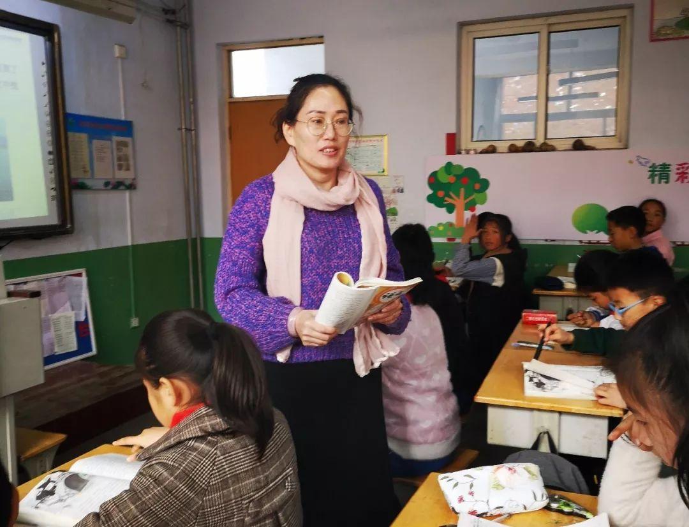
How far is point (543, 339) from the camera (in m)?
2.35
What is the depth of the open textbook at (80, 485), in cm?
127.6
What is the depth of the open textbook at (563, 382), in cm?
199.3
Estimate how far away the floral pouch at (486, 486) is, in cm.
122.2
